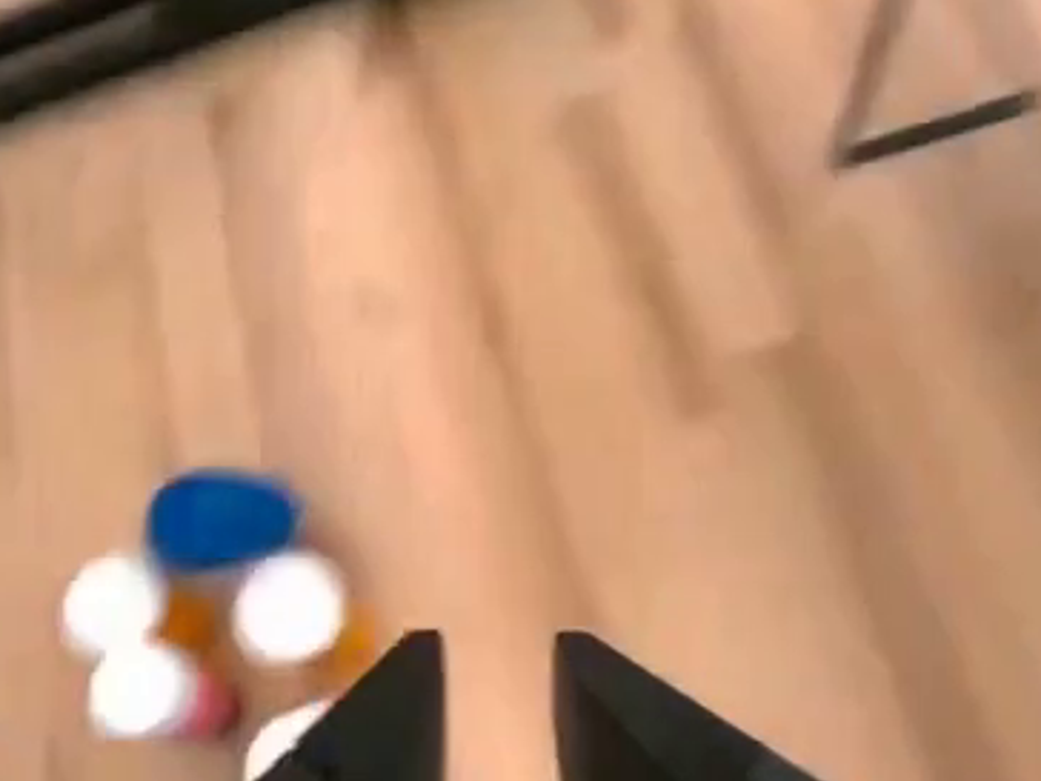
[request] If the blue cap at (218,513) were shoved to the right across the picture, would it head toward the edge or the middle?
[reply] the middle
[request] With columns numbered from the right edge, is the column shift that would bring the white cap at (290,599) to the centre positive or negative?
[reply] negative
